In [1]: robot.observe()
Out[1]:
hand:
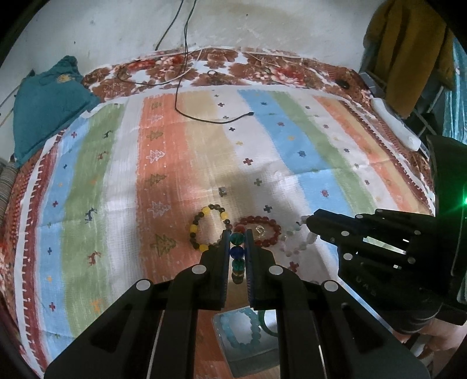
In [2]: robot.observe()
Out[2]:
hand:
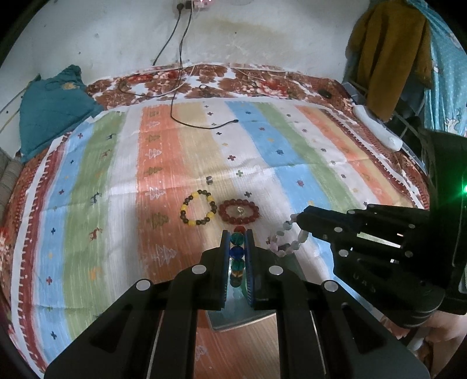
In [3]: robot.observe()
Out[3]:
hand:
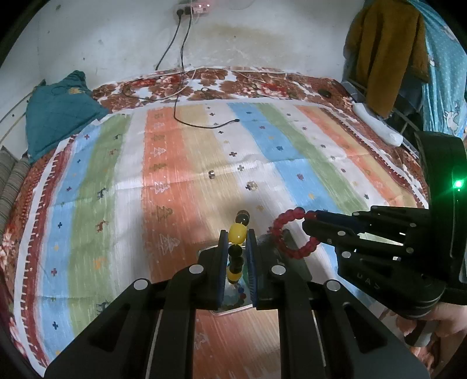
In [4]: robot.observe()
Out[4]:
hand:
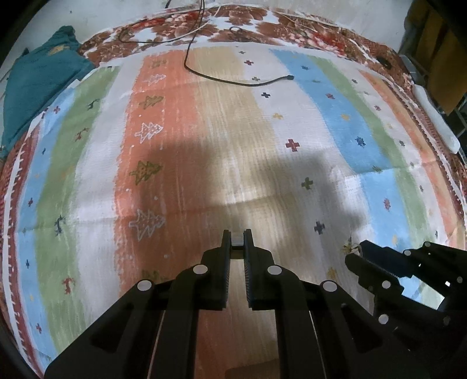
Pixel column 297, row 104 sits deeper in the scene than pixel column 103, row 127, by 0.050 m.
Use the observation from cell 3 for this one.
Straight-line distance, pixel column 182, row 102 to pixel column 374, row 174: 0.798 m.
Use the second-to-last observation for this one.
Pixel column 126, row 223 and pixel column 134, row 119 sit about 0.432 m from each other.
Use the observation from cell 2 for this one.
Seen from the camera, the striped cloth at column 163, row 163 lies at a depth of 0.399 m.
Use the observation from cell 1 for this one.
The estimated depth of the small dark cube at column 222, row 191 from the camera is 0.331 m.
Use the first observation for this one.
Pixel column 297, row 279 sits 0.071 m from the camera.
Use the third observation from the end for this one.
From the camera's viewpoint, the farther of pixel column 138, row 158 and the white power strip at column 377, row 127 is the white power strip at column 377, row 127.
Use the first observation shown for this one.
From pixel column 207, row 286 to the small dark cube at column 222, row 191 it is 0.264 m.
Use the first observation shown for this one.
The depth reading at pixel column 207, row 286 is 0.071 m.
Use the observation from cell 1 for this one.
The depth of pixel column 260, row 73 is 0.666 m.
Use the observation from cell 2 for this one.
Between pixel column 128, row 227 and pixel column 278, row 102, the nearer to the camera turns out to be pixel column 128, row 227.
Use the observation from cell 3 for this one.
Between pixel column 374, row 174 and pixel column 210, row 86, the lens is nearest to pixel column 374, row 174.
